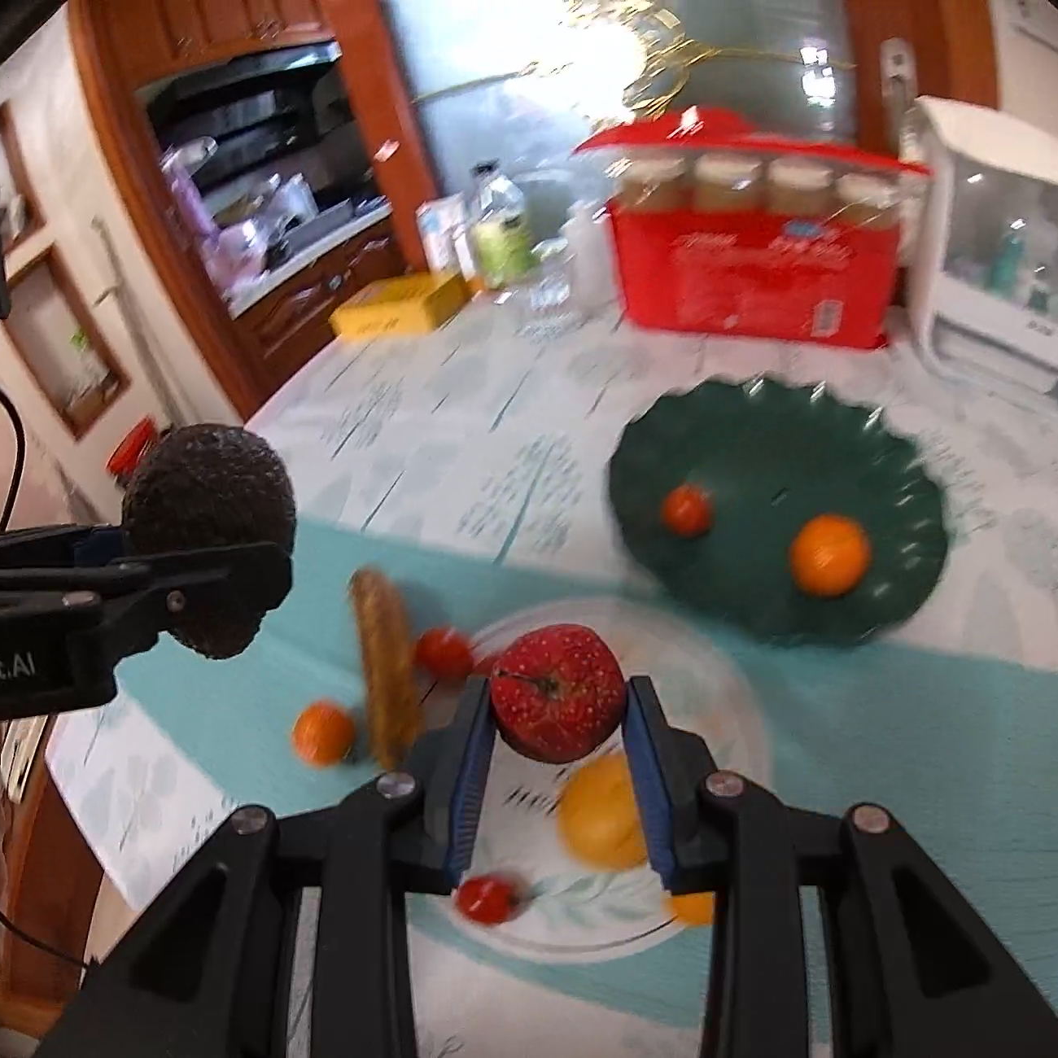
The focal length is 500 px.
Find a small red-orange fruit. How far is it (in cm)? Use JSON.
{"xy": [685, 508], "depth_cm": 29.9}
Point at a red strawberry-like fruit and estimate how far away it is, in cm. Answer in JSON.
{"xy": [557, 692], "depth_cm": 10.2}
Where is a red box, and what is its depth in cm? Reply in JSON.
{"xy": [751, 269], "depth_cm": 38.3}
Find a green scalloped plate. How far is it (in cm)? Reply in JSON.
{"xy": [881, 472], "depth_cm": 30.3}
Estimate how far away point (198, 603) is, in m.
0.095
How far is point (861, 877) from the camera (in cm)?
4.8
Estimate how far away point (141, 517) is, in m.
0.100
